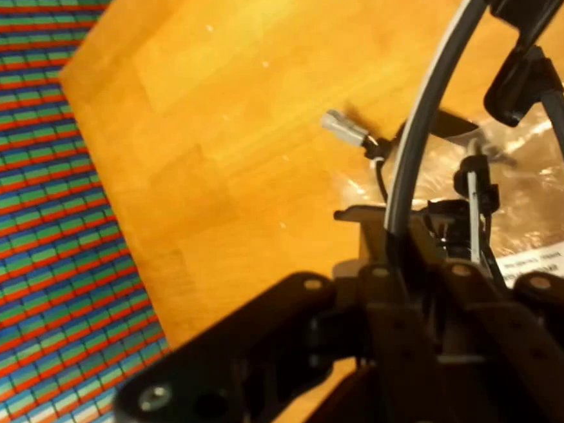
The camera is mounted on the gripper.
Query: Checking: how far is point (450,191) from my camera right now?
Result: 34.9 centimeters
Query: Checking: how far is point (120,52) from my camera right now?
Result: 61.6 centimeters
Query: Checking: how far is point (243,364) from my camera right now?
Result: 9.3 centimeters
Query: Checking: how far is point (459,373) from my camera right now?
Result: 8.9 centimeters
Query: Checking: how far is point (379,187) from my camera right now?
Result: 39.7 centimeters
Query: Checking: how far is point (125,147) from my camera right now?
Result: 68.6 centimeters
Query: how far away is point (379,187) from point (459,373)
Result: 31.6 centimeters
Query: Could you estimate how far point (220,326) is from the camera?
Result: 10.3 centimeters
